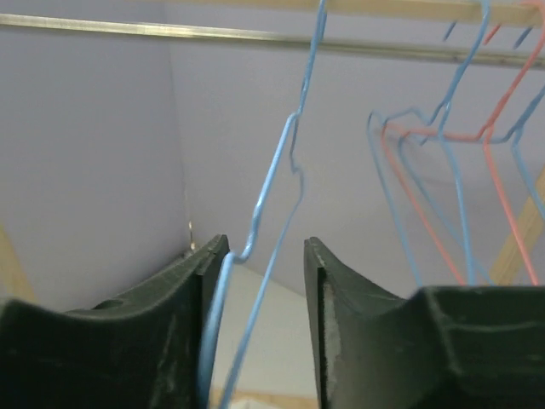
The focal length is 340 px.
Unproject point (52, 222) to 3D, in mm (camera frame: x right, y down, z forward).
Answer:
(-391, 36, 572)

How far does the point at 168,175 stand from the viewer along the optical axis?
77.3cm

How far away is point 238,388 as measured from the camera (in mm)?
583

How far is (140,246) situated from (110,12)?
1.557ft

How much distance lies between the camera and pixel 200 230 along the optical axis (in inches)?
34.66

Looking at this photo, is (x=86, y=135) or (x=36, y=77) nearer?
(x=36, y=77)

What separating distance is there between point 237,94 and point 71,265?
452 mm

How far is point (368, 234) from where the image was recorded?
23.96 inches

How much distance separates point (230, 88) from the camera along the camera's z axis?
630 millimetres

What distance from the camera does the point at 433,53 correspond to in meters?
0.254

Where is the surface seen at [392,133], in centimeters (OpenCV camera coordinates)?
(17.2, -10.4, 50.7)

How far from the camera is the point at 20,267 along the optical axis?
1.409ft

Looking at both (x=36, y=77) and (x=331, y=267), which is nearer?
(x=331, y=267)

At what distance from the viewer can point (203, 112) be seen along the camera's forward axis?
69.2 centimetres

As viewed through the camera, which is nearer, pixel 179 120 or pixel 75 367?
pixel 75 367

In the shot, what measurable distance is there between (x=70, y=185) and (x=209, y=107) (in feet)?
0.964

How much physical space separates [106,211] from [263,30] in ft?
1.481
